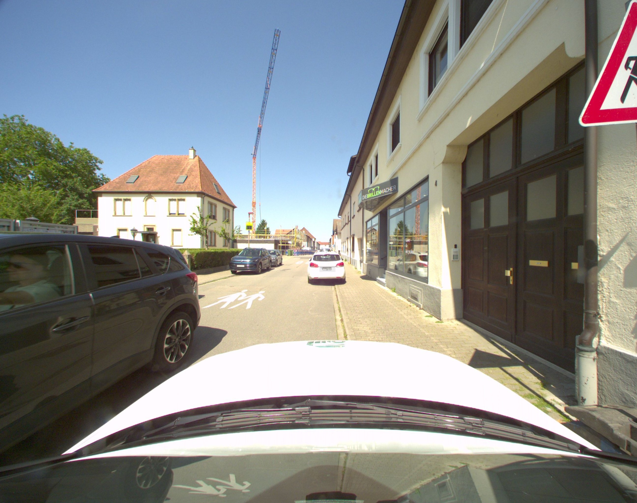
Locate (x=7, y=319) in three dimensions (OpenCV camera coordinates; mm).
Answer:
(-1997, 435, 1509)

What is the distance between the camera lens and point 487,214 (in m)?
4.96

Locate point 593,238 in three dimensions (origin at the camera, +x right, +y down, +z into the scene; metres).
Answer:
(2.44, -0.10, 2.15)

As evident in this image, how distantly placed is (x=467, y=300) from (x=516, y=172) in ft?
8.21

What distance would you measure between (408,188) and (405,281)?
108 inches

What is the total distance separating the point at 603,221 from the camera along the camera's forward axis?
208 cm

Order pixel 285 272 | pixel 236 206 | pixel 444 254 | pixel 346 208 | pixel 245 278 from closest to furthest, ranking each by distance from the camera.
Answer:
1. pixel 444 254
2. pixel 245 278
3. pixel 285 272
4. pixel 346 208
5. pixel 236 206

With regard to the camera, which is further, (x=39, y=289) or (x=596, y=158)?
(x=596, y=158)

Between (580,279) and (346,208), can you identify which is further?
(346,208)

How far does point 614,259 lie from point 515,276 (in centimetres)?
167

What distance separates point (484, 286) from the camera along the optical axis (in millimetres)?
4328

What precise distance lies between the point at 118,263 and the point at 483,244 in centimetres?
540

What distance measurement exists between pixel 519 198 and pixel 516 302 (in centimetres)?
151

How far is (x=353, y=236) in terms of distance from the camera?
20.6 meters

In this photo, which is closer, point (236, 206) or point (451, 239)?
point (451, 239)

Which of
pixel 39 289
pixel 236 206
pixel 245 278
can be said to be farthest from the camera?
pixel 236 206

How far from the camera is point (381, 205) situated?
34.2 ft

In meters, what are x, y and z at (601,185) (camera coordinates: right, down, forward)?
(2.45, -0.56, 2.09)

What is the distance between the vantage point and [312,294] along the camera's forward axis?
8442 millimetres

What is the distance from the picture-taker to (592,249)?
2156 millimetres

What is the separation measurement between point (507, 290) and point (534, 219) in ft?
3.73

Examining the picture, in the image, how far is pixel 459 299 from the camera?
4968mm

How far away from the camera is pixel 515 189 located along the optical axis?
3561mm
